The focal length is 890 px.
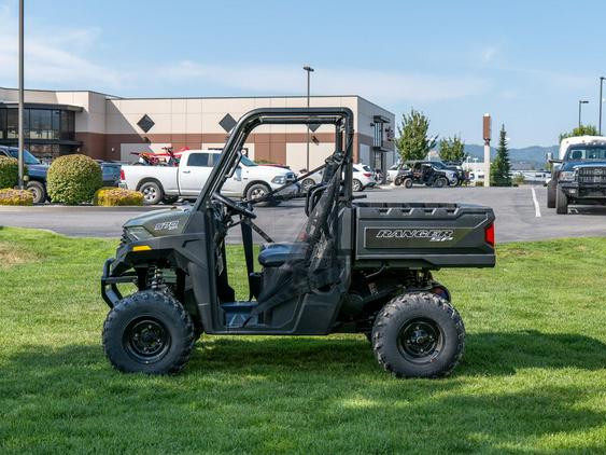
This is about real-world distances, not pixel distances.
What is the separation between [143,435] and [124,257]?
7.13 ft

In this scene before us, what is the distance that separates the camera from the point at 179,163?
2921 cm

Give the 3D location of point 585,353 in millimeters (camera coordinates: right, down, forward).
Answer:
(2543, 1131, 8007)

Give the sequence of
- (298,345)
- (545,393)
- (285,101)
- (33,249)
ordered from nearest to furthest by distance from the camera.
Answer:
(545,393) < (298,345) < (33,249) < (285,101)

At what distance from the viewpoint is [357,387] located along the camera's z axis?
6.63m

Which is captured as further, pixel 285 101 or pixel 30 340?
pixel 285 101

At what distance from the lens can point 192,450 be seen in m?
5.08

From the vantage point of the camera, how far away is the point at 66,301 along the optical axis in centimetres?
1100

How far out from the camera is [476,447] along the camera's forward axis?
5123 mm

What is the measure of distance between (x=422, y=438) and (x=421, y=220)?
84.0 inches

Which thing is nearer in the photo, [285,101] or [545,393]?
[545,393]

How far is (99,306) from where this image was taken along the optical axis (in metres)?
10.6

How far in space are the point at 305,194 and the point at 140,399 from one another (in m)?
2.11

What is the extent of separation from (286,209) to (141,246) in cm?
123

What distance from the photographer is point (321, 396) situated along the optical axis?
20.8 feet

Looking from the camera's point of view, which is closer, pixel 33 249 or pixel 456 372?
pixel 456 372

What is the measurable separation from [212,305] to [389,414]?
6.06 ft

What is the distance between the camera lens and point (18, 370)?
23.5 feet

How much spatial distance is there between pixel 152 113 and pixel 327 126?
208 feet

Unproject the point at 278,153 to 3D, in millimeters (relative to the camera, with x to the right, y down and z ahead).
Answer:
(-1430, -4260, 51485)

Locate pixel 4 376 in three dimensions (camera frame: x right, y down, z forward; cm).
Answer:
(-231, 115, 692)

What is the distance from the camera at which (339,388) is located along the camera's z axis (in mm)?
6564

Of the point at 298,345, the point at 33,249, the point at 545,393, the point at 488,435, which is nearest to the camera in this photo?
the point at 488,435
